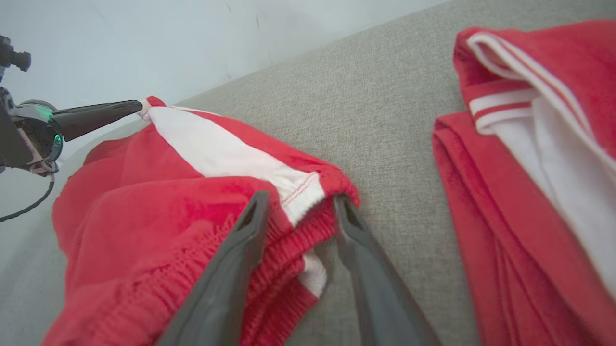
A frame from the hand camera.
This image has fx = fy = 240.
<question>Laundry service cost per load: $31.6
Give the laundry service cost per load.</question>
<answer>$31.6</answer>
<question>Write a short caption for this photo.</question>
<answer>Robot grippers handling red and white fabric</answer>
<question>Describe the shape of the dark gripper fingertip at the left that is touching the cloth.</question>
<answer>Long and tapered</answer>
<question>depth of the garment seen at (x=168, y=202)</question>
<answer>about 12.3 cm</answer>
<question>Checking: how far is the spot at pixel (x=464, y=197) from my camera right now?</question>
<answer>about 8.6 cm</answer>
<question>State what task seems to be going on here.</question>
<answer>Two grippers appear to be folding or straightening a piece of clothing on a flat surface.</answer>
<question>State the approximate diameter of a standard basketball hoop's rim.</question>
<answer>18 inches (about 46 cm)</answer>
